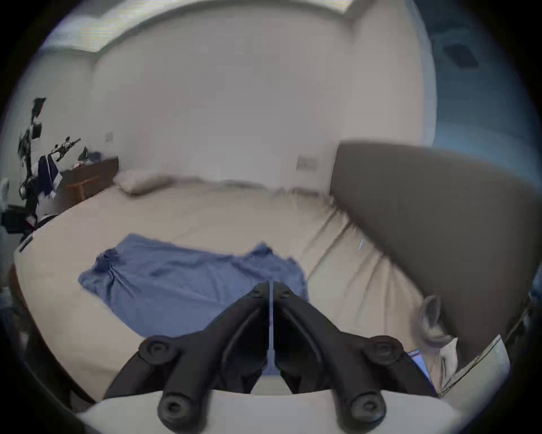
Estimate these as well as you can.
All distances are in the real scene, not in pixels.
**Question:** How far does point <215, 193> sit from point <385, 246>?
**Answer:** 104.8cm

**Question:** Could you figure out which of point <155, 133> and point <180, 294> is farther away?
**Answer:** Point <155, 133>

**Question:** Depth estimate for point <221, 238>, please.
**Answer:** 59.3cm

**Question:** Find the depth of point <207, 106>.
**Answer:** 107.4cm

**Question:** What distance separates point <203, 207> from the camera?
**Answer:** 82.4cm

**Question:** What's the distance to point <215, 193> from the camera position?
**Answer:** 105.0cm

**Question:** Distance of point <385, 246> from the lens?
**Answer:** 60.7cm

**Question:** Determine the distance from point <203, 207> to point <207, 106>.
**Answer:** 92.2cm

